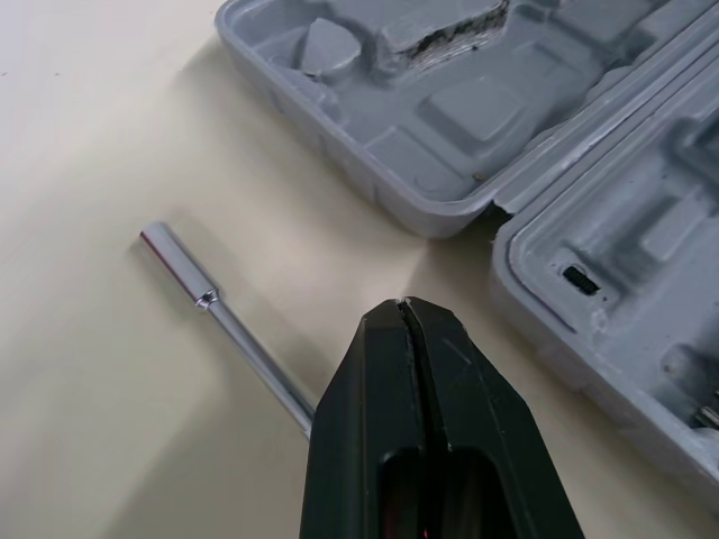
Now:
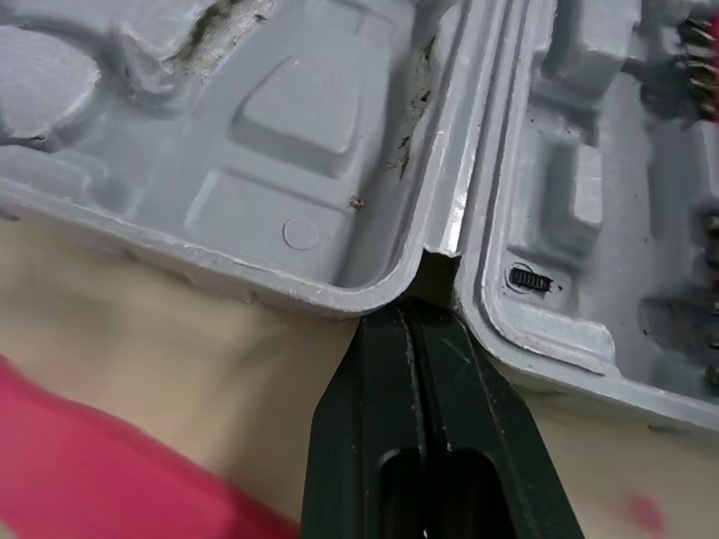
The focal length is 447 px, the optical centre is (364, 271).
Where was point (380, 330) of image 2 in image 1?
on the gripper
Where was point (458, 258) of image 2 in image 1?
moved
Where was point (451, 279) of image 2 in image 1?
moved
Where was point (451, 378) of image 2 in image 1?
on the gripper
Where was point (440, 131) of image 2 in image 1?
moved
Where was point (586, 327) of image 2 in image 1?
moved
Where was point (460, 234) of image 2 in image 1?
moved
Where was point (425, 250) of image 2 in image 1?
moved
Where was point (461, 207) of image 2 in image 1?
moved
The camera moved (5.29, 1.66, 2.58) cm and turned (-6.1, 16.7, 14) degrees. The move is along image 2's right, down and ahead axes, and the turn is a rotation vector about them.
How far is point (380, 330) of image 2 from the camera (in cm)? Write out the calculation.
Match in image 1: it moves with the camera, so can't triangulate
Estimated depth ≈ 7.2 cm
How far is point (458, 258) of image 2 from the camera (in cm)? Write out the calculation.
Match in image 1: it moved, so can't triangulate
Estimated depth ≈ 8.0 cm
